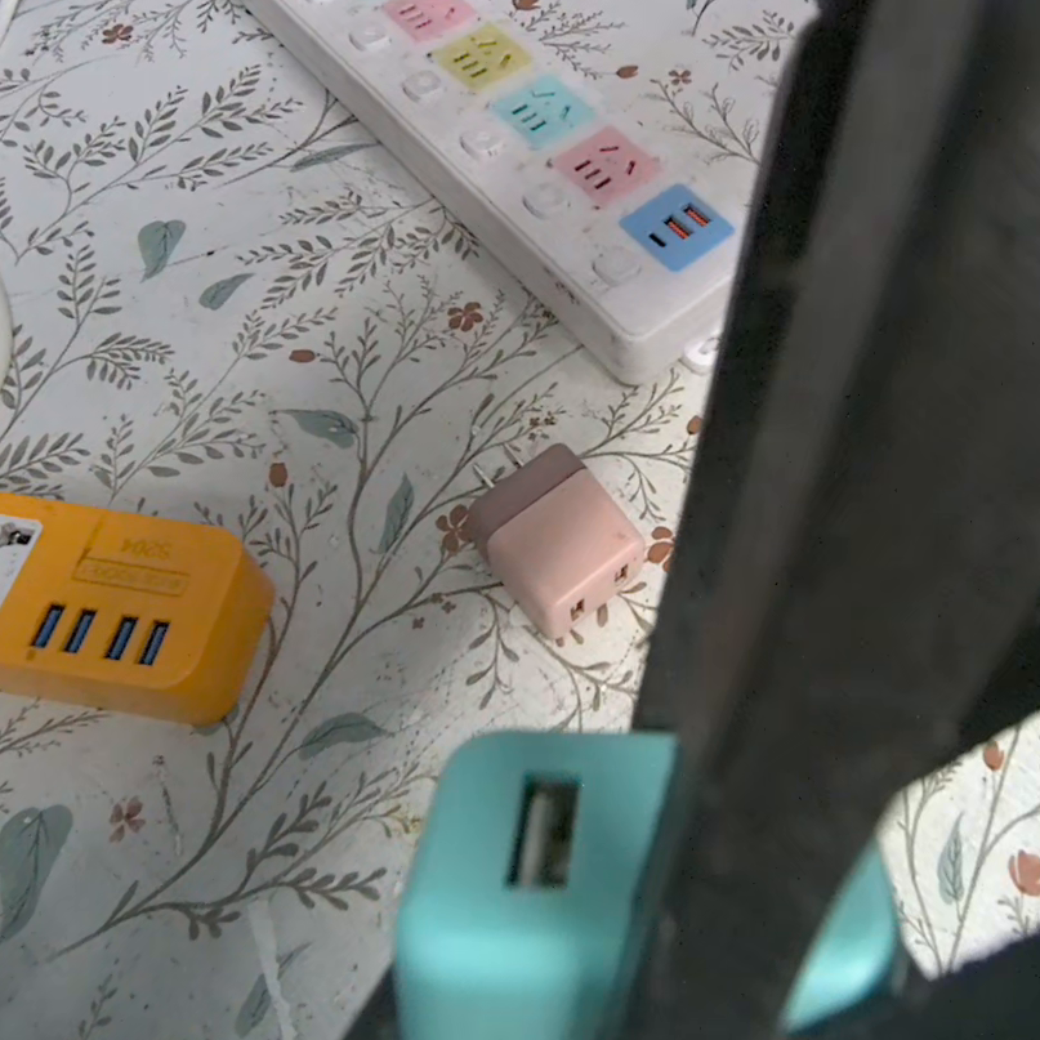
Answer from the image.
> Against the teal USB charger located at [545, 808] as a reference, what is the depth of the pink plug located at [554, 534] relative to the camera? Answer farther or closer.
Farther.
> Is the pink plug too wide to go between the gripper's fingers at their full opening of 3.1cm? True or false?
True.
